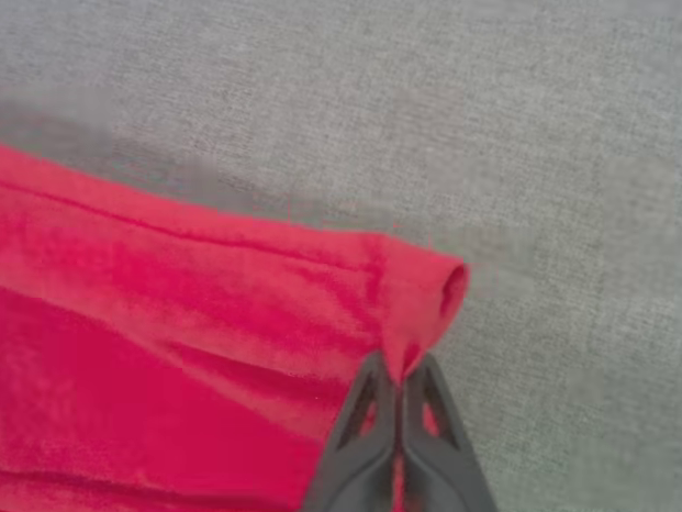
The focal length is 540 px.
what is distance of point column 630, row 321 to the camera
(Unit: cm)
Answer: 17.0 cm
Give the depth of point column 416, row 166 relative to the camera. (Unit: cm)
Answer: 19.7 cm
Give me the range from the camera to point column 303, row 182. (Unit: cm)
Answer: 20.2 cm
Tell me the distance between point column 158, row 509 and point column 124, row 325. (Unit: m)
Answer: 0.058 m
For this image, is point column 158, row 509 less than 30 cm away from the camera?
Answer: yep
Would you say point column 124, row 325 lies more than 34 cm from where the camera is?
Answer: nope
